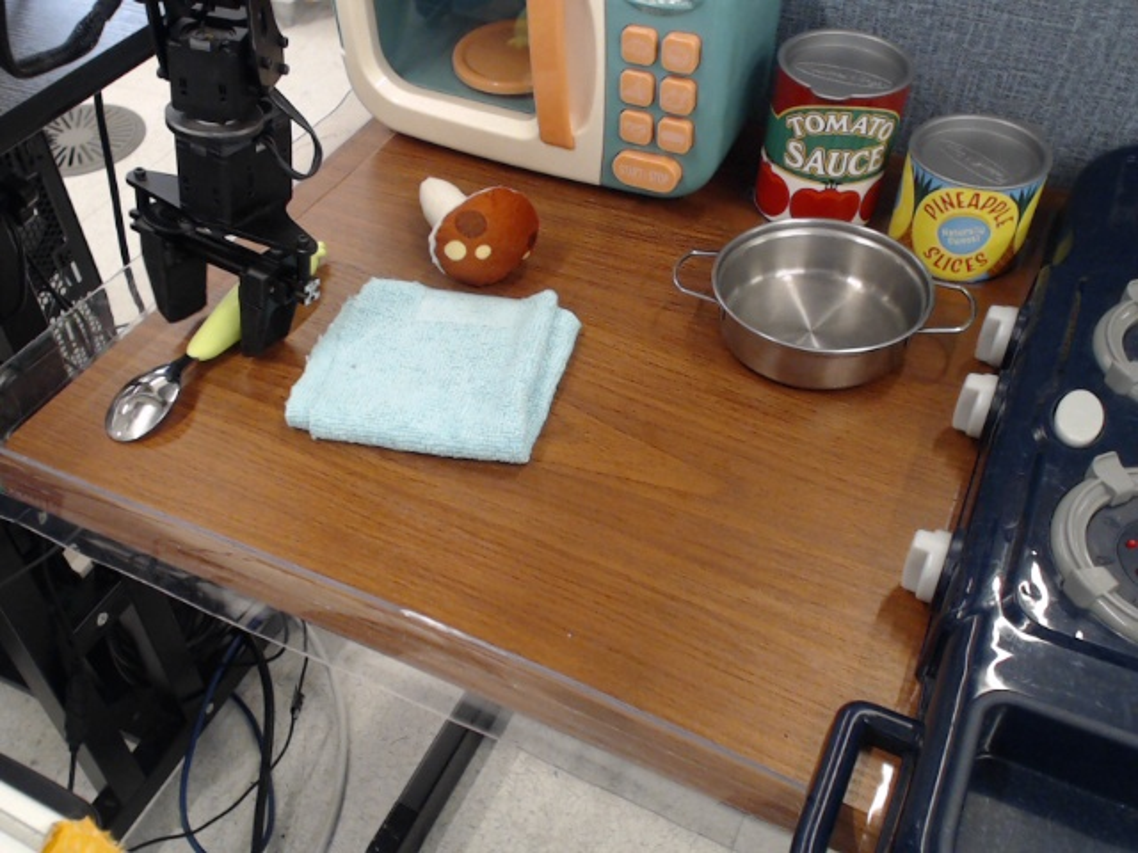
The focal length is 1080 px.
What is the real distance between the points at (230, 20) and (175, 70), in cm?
3.4
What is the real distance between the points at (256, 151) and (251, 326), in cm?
7.8
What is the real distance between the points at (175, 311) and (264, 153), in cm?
9.7
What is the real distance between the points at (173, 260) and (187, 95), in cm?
9.1
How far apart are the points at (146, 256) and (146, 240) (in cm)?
0.9
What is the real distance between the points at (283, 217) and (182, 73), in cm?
7.5
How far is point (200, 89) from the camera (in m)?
0.442
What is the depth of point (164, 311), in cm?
52.0
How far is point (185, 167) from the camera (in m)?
0.468
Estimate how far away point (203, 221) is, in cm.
47.6
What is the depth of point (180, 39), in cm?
43.0
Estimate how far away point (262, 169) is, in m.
0.480
